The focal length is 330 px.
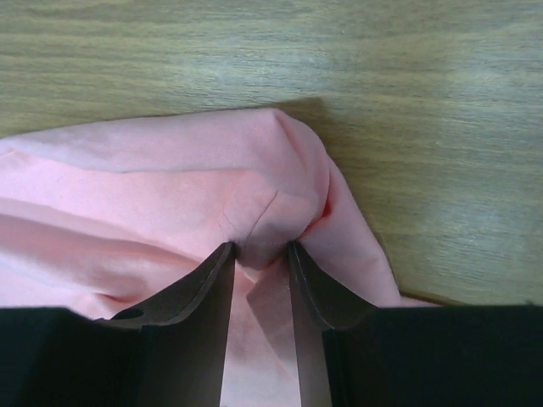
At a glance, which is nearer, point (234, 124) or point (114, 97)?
point (234, 124)

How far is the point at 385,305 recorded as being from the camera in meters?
0.142

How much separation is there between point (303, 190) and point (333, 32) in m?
0.057

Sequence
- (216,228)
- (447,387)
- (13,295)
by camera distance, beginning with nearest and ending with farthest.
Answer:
(447,387), (216,228), (13,295)

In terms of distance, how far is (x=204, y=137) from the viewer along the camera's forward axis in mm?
139

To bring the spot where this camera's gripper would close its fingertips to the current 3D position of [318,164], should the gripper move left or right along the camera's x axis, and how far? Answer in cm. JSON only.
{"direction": "right", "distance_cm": 2.3}

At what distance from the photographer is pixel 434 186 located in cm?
12.4

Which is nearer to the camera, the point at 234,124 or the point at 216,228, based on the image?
the point at 234,124

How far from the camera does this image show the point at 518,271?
0.126m

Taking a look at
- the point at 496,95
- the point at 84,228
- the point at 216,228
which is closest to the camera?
the point at 496,95

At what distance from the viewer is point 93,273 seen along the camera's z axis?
0.184 meters

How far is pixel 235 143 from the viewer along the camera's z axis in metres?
0.134

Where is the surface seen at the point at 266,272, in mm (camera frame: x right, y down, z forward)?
(-3, 31, 153)

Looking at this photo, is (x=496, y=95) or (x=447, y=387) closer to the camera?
(x=447, y=387)

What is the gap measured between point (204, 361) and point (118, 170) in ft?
0.371

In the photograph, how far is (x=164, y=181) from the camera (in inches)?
6.19

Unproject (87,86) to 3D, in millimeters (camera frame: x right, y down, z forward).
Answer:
(-90, -58, 160)

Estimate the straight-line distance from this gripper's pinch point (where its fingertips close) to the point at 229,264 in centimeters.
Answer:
2.6

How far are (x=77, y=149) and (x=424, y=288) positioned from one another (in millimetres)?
174

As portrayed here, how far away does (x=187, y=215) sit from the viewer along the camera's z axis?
16.1 cm

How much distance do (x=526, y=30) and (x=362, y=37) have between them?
1.87 inches

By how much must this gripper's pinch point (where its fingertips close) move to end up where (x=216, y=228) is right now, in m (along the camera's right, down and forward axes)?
(-0.021, -0.009, 0.008)

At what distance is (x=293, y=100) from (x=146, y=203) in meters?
0.089

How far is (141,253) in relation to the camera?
0.176 meters

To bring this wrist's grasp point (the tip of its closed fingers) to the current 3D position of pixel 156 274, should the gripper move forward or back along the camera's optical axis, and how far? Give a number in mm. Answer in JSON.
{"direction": "forward", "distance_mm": 26}

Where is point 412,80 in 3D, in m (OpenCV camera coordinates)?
(0.047, -0.043, 0.113)

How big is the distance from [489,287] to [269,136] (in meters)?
0.106
